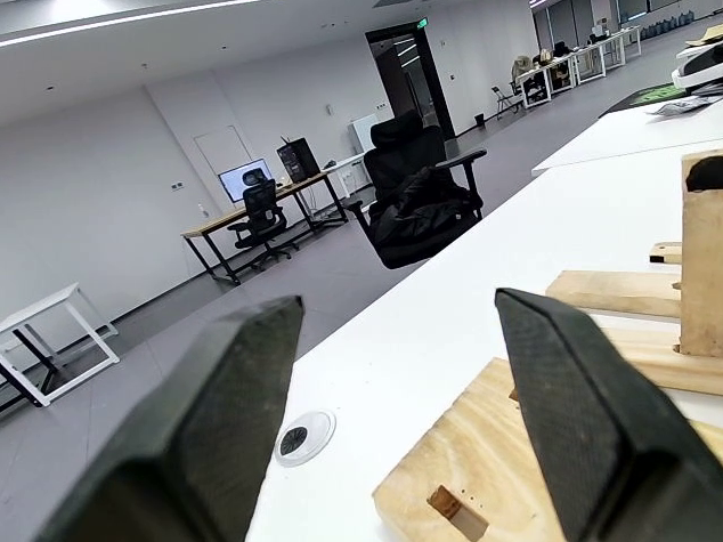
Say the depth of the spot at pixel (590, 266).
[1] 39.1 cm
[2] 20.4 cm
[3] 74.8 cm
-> [1] 39.1 cm
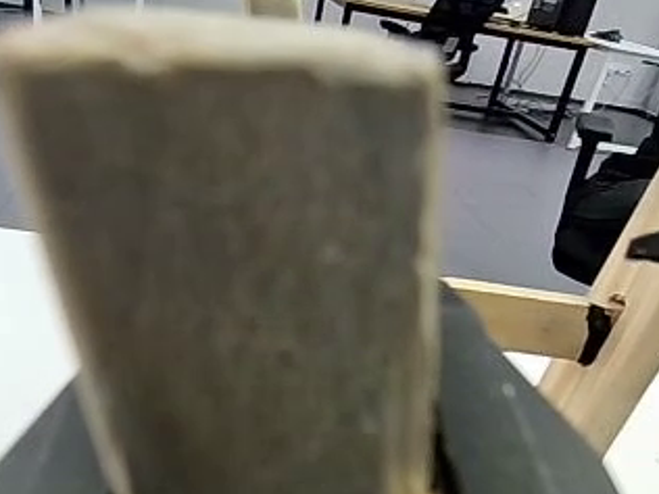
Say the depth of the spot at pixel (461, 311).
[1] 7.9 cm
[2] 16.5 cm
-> [1] 7.9 cm
